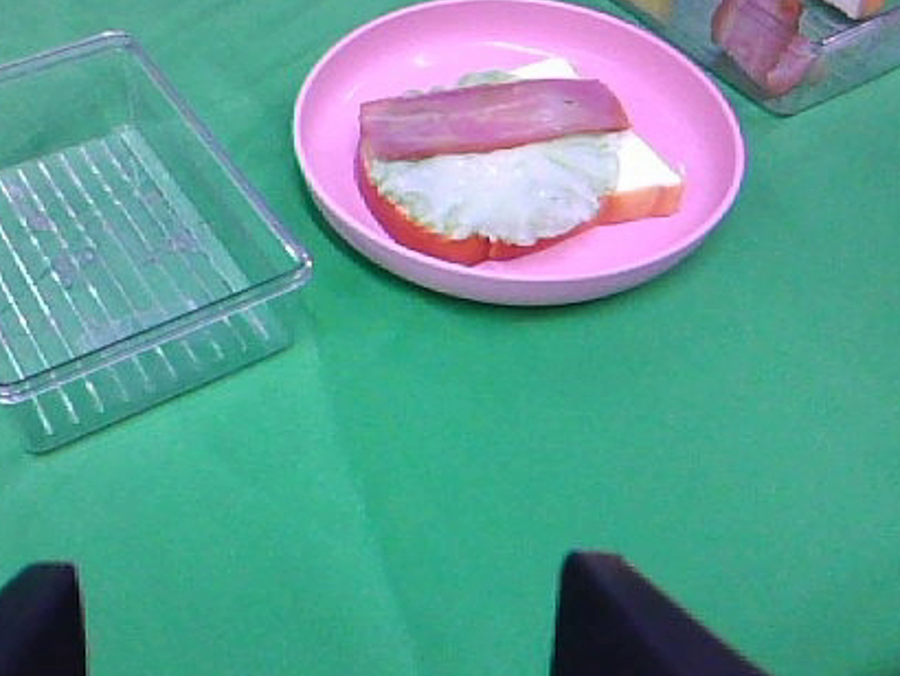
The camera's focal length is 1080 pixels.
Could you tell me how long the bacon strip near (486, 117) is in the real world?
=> Roughly 12.4 cm.
